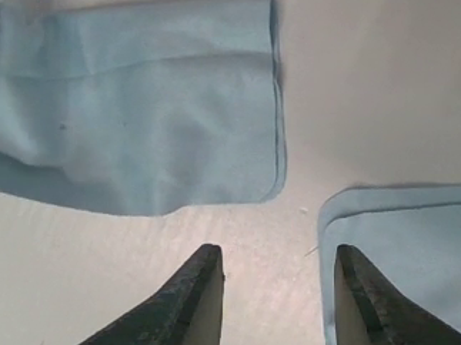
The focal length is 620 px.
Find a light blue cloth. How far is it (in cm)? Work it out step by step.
Location: (109, 114)
Endpoints: (88, 11), (97, 212)
Span in pixels = sqrt((97 - 88)^2 + (212 - 11)^2) = 201 px
True span: about 6.9 cm
Distance = focal length * true span / span in pixels = 620 * 6.9 / 201 = 21.3 cm
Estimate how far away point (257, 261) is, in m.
0.205
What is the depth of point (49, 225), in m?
0.226
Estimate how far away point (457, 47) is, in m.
0.175
